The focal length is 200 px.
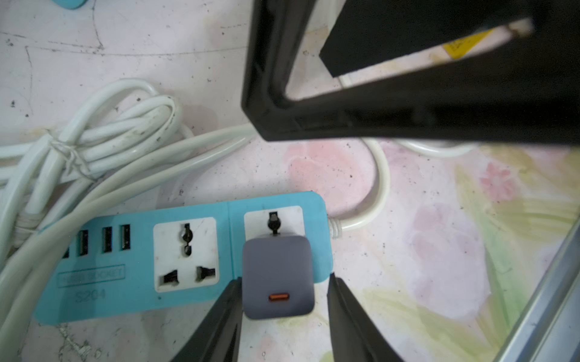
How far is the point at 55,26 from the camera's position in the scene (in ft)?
0.524

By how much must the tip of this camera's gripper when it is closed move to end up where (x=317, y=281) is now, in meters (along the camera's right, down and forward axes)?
(0.017, 0.004, 0.018)

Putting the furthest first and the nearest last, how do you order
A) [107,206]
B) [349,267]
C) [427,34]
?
[349,267], [107,206], [427,34]

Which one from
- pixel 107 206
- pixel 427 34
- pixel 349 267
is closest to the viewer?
pixel 427 34

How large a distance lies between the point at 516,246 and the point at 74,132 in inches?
12.15

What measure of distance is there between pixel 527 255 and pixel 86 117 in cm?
31.6

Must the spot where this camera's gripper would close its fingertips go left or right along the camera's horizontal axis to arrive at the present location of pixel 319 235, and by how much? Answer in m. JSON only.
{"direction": "right", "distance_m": 0.019}

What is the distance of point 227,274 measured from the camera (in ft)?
0.363

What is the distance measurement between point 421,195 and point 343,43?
0.391ft

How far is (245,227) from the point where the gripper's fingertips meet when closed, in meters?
0.038

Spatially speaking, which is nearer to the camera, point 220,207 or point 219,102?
point 220,207

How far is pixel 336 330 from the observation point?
88 millimetres

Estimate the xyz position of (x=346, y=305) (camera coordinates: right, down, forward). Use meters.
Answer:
(0.023, 0.046, 0.077)

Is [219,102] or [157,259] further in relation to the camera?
[219,102]

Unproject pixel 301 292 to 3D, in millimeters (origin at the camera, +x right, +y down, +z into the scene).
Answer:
(6, 45, 84)

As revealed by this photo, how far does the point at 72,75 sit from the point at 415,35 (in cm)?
22.9

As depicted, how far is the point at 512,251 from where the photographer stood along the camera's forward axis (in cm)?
15.2

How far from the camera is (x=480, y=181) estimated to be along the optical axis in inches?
6.24

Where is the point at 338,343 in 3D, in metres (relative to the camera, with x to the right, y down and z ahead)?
(0.022, 0.067, 0.087)

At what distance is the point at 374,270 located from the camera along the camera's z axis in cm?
14.5

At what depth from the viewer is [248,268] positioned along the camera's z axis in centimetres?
8.5

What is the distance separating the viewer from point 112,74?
15.7cm

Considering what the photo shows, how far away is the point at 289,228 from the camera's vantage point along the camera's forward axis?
0.116m

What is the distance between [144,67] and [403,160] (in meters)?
0.213

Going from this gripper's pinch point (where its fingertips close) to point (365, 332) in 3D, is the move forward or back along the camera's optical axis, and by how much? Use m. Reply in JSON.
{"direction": "back", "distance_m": 0.030}

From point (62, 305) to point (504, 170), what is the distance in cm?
30.1

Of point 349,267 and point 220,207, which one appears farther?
point 349,267
